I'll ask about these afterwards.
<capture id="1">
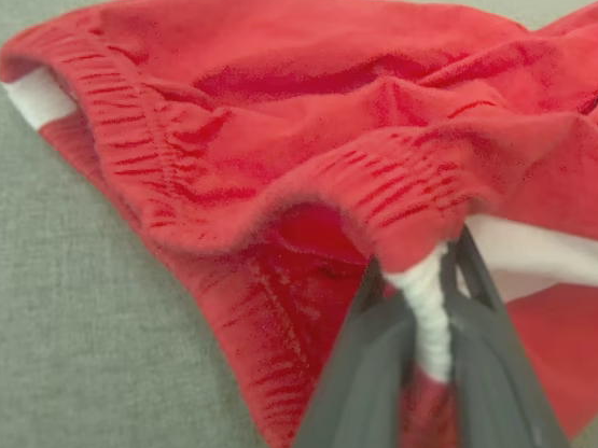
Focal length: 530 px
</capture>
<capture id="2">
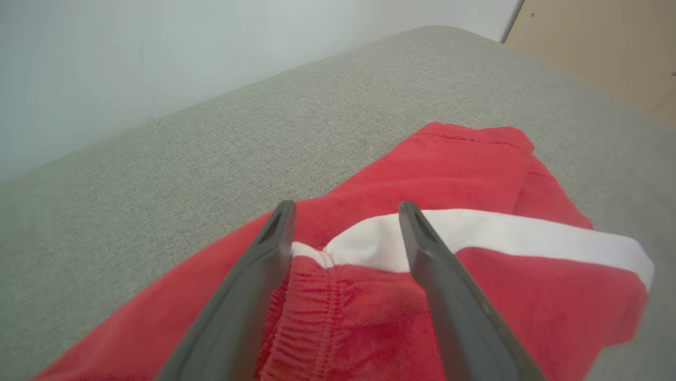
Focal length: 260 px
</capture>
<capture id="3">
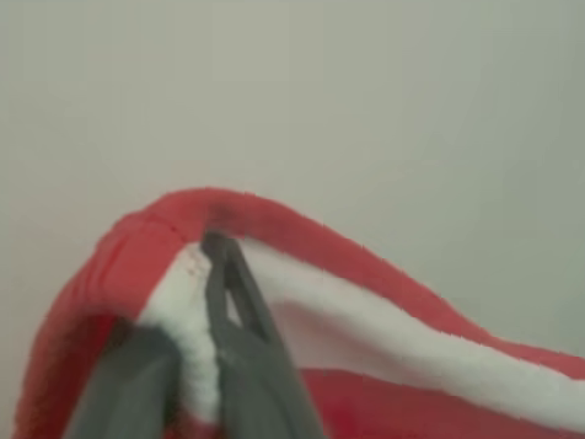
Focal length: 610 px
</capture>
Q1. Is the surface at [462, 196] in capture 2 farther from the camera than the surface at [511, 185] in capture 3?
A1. no

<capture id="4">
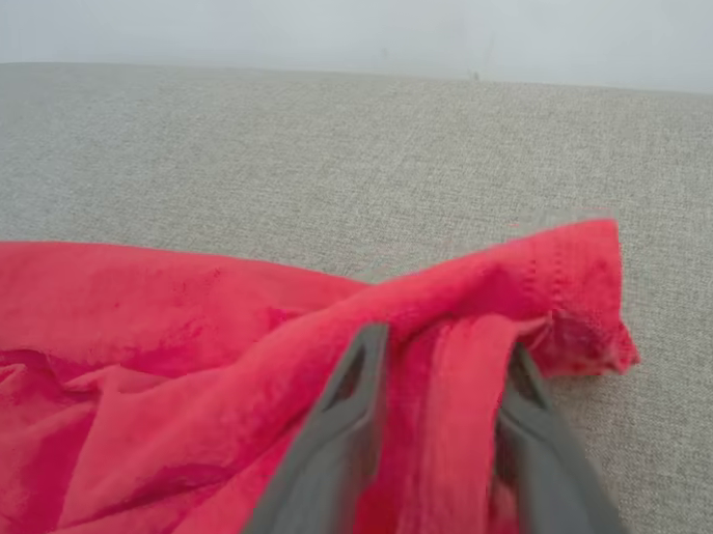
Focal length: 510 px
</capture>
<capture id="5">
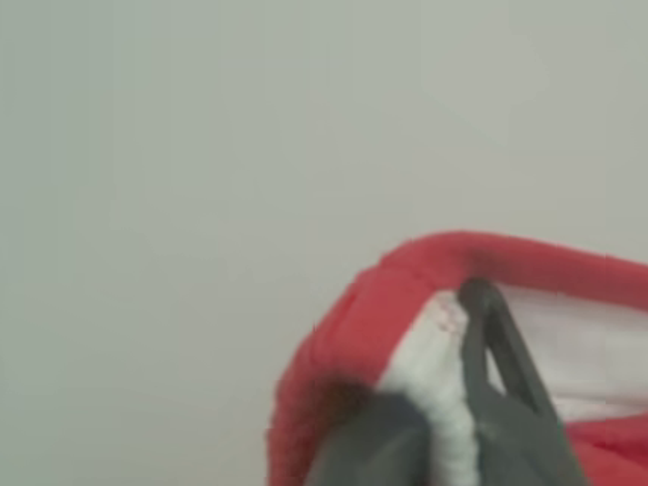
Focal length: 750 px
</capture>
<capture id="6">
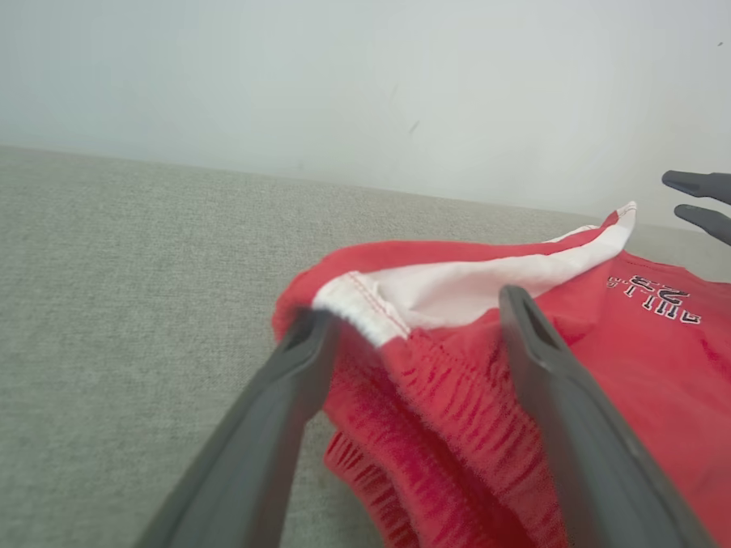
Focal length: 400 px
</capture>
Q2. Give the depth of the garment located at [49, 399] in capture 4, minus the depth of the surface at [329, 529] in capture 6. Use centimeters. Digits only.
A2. 5.9

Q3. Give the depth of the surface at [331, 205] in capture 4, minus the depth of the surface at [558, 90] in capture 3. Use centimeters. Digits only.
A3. -23.2

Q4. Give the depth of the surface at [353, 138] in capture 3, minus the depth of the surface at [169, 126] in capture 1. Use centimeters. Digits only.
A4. 18.8

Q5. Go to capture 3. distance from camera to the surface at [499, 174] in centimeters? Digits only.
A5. 46.5

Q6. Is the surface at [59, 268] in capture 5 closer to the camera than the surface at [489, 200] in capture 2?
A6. no

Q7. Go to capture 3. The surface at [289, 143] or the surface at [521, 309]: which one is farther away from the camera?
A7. surface at [521, 309]

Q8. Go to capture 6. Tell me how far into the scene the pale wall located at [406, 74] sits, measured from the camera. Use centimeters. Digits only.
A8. 41.5

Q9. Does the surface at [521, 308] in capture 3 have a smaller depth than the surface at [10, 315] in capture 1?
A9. no

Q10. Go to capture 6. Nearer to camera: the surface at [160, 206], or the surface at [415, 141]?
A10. surface at [160, 206]

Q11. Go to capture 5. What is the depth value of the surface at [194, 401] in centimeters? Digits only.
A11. 30.9

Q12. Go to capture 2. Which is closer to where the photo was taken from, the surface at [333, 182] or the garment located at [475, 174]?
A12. garment located at [475, 174]

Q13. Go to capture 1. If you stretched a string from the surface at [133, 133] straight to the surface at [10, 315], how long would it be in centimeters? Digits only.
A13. 5.6

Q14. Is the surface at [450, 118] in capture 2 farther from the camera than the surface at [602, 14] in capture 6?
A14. no

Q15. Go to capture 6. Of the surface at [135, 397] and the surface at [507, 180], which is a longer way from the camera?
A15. surface at [507, 180]

